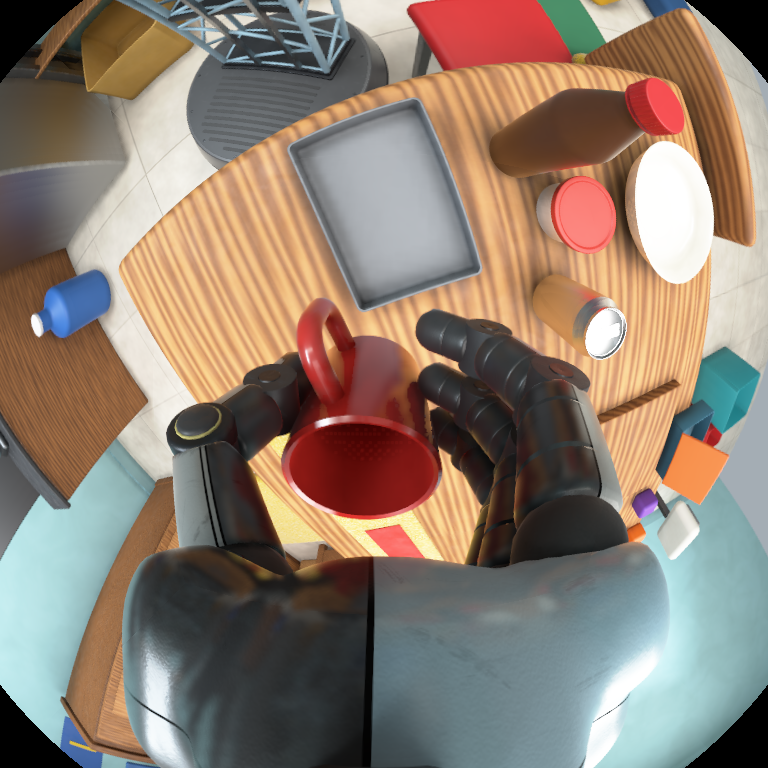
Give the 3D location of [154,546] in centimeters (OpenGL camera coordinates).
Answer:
(-131.0, -92.8, -113.3)

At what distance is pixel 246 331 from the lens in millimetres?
351

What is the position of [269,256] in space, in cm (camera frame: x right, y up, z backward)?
(-13.2, 14.7, -30.0)

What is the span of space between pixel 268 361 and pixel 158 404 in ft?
5.037

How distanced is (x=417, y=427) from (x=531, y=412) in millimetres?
53

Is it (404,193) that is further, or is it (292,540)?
(292,540)

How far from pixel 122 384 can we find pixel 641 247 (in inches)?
79.09

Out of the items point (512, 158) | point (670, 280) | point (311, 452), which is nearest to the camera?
point (311, 452)

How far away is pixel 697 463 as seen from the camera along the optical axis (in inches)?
13.78

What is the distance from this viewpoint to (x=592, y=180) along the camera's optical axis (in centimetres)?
19.2

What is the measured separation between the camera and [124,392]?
46.59 inches

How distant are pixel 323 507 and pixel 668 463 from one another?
765 millimetres

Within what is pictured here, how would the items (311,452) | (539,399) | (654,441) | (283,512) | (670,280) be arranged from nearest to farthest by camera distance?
1. (539,399)
2. (311,452)
3. (670,280)
4. (654,441)
5. (283,512)

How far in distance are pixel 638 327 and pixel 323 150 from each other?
1.605ft

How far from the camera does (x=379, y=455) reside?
0.187 metres

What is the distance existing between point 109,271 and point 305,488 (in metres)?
1.675

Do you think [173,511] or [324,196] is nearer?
[324,196]

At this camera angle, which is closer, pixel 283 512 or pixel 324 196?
pixel 324 196

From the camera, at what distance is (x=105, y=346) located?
110.1 centimetres

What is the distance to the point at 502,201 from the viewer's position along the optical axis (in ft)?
0.858

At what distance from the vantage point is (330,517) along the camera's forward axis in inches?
22.30

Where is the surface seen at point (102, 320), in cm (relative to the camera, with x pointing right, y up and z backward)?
(-156.7, 35.4, -107.5)

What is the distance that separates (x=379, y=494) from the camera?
16.1 cm
